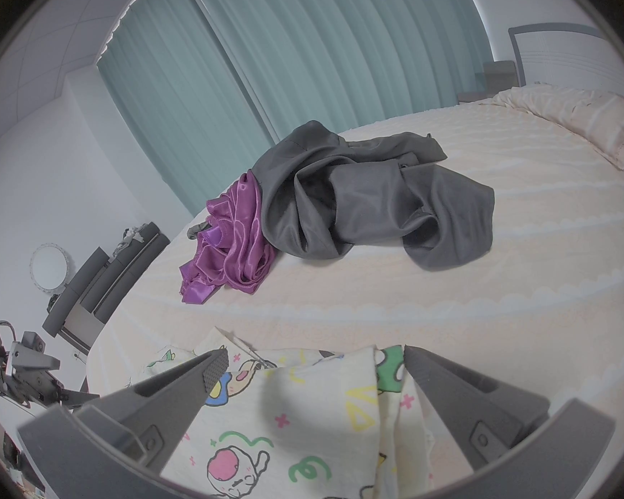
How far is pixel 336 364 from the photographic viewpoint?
93mm

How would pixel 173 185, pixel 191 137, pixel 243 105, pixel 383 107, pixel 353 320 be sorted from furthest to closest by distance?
pixel 173 185, pixel 191 137, pixel 243 105, pixel 383 107, pixel 353 320

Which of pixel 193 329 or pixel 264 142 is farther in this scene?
pixel 264 142

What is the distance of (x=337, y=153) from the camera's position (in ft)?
0.696

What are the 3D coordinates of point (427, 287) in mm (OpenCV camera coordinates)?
(94, 30, 136)

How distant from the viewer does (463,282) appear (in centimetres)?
12.3

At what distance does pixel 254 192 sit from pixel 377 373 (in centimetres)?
26.7

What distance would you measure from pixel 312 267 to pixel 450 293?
14.2 centimetres

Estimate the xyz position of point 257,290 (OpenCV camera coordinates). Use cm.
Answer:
(-6.8, 5.1, 22.5)

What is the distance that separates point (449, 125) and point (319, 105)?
40.56 inches

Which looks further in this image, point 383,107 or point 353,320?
point 383,107

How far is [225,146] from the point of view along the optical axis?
1.484m

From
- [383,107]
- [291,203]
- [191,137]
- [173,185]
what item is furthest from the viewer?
[173,185]

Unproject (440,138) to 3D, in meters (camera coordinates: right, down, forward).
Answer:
(0.317, -0.280, 0.367)

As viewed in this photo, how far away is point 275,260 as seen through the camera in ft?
0.837

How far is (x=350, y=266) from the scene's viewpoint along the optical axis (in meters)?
0.190

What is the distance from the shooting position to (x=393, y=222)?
0.164 m

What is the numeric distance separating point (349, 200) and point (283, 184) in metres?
0.073

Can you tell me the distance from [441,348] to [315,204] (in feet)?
0.569

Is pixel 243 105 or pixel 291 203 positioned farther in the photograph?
pixel 243 105

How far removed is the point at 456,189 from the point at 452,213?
0.073 ft

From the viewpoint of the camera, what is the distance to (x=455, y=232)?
0.130m

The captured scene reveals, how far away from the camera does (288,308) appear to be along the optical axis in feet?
0.597
